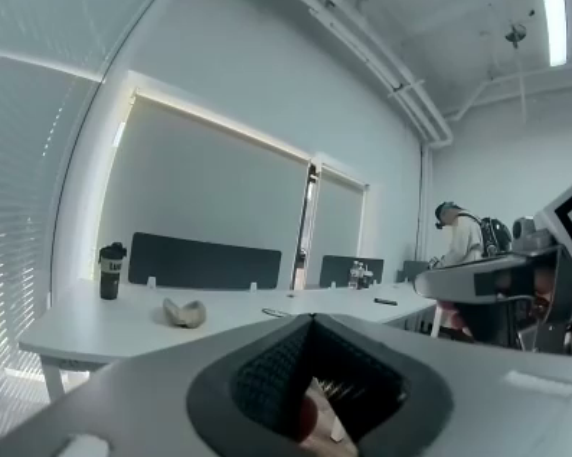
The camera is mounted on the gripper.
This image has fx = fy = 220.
Given the surface at <502, 340> and the surface at <342, 211>, the farther one from the lens is the surface at <342, 211>.
The surface at <368, 299> appears at a camera distance of one hundred forty centimetres.
In camera coordinates, the surface at <486, 108> has a depth of two hundred thirty centimetres.
Measured point to point, the surface at <368, 299> and the surface at <310, 186> are one hundred centimetres apart.
The z-distance from the camera to the surface at <232, 240> is one hundred thirty-nine centimetres.
In this photo, of the surface at <298, 325> and the surface at <310, 186>, the one closer to the camera is the surface at <298, 325>.
